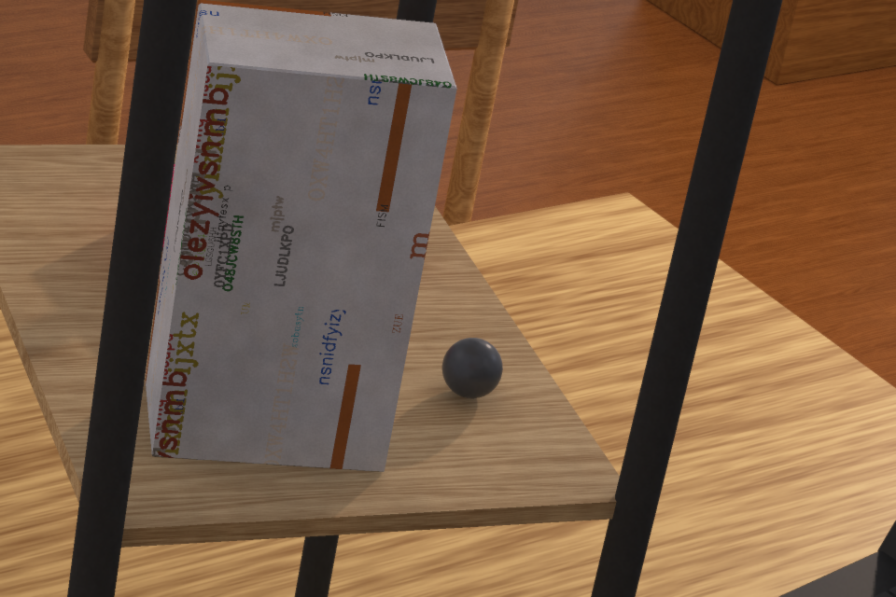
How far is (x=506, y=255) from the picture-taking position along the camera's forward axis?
2.001m

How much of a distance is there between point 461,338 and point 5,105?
108.77 inches

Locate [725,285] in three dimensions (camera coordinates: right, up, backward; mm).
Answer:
(199, 9, -2017)

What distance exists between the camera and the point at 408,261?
1080mm

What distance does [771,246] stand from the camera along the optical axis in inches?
154.92

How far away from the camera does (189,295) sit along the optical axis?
42.27 inches

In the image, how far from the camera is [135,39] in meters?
2.508

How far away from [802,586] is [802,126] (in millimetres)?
2698

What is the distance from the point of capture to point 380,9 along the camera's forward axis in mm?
2603

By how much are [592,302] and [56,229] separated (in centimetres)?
75.6

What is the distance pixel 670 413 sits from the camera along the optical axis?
1112mm

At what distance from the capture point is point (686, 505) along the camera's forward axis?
1.751 meters

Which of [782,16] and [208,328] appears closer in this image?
[208,328]

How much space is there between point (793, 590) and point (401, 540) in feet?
0.766

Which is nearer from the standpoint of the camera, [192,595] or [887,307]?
[192,595]

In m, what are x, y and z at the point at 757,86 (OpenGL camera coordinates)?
(0.115, 0.079, -1.046)

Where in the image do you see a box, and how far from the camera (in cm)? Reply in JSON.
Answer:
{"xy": [296, 235], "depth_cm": 106.7}

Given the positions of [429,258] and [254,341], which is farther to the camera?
[429,258]
